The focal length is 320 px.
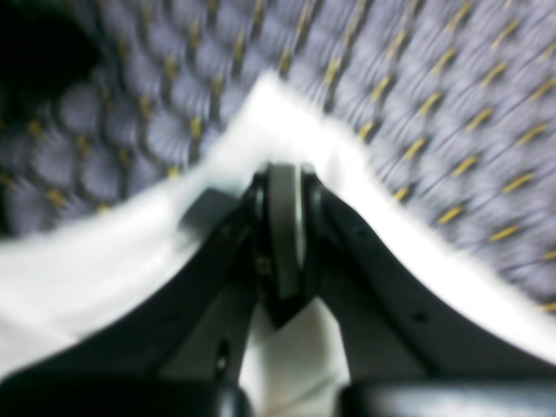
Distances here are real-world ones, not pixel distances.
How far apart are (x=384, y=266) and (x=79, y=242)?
14.2 cm

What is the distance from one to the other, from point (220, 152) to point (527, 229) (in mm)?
159

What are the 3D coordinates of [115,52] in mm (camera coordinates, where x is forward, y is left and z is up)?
(181, 90, 87)

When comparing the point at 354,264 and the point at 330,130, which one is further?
the point at 330,130

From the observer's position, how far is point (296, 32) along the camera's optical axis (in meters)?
0.18

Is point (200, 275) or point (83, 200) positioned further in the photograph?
point (83, 200)

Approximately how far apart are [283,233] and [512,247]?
4.92 inches

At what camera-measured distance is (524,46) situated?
16.9 cm

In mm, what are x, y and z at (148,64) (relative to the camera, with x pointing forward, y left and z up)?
(179, 71, 79)

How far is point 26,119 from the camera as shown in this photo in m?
0.17

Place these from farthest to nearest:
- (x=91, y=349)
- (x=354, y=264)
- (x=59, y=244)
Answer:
(x=59, y=244)
(x=354, y=264)
(x=91, y=349)

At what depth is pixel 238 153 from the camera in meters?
0.16

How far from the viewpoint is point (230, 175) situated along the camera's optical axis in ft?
0.51

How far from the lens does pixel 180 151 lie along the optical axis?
0.17 metres

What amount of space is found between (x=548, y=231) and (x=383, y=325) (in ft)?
0.48

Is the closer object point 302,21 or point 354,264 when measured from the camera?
point 354,264

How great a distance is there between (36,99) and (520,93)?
0.26 meters

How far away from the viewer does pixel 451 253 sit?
15.0cm

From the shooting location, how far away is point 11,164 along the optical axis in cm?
17.0

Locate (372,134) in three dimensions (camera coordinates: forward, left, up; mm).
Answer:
(164, -50, 39)

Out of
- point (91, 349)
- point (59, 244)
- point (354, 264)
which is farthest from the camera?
point (59, 244)

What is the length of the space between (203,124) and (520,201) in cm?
16.8

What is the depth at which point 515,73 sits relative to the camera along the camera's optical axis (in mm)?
166
